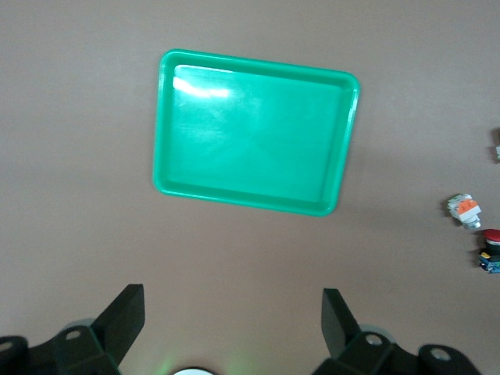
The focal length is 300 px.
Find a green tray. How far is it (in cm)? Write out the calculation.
Location: (254, 132)
Edges: (157, 119), (348, 146)
Span in pixels = sqrt((348 - 157)^2 + (146 - 119)^2) = 193 px
Real span ≈ 33.5 cm
Depth = focal length * real span / span in pixels = 300 * 33.5 / 193 = 52.1 cm
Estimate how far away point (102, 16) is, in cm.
51.0
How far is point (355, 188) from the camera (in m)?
0.568
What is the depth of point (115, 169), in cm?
57.5
